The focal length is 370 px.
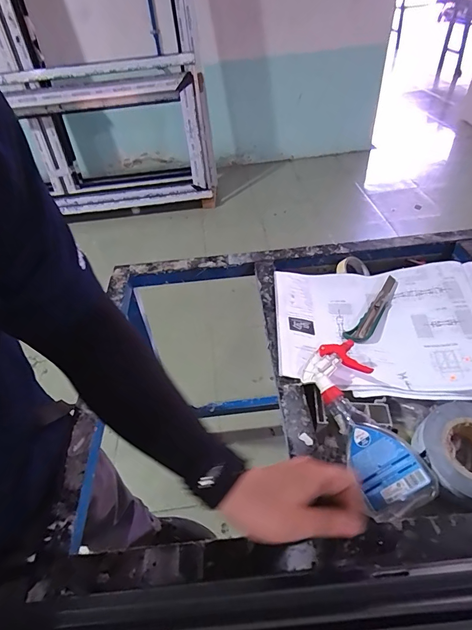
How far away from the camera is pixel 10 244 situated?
23.9 cm

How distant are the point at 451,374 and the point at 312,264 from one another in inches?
15.47

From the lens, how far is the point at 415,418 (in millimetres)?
625

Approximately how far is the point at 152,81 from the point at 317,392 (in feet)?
8.45

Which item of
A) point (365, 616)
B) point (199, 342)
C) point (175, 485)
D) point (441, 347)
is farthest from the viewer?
point (199, 342)

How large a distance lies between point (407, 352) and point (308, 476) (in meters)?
0.43

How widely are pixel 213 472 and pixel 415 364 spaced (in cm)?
46.5

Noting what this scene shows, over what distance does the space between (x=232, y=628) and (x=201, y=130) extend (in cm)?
281.4

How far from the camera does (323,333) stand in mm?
726

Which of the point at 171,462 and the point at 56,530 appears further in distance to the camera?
the point at 56,530

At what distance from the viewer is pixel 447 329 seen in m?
0.71

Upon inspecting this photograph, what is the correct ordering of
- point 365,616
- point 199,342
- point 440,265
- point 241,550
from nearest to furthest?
point 365,616, point 241,550, point 440,265, point 199,342

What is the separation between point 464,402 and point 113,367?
56.0 cm

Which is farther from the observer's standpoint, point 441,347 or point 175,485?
point 175,485

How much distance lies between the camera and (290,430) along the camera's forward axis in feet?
1.85

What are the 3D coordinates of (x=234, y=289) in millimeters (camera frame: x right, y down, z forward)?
(-9, -137, 2037)

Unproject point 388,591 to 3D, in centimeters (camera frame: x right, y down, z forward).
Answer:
(13.8, 25.1, 33.8)

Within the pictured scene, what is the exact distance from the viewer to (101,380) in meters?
0.41

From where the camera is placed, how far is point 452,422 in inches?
22.06

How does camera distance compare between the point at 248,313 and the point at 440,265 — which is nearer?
the point at 440,265

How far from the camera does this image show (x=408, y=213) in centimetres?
257.3

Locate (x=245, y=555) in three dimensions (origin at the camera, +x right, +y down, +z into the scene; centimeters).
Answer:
(1.2, 29.0, 45.2)

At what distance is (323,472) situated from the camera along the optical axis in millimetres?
363
